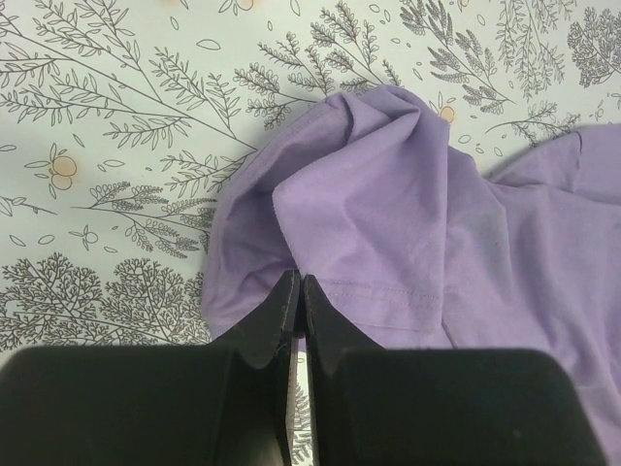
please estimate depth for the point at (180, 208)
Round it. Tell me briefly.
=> Roughly 0.20 m from the viewpoint.
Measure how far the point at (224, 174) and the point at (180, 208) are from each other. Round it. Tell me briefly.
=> Approximately 0.03 m.
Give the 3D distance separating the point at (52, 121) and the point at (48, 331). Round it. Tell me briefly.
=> I'd say 0.11 m.
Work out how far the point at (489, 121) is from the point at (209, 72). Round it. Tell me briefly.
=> I'd say 0.18 m.
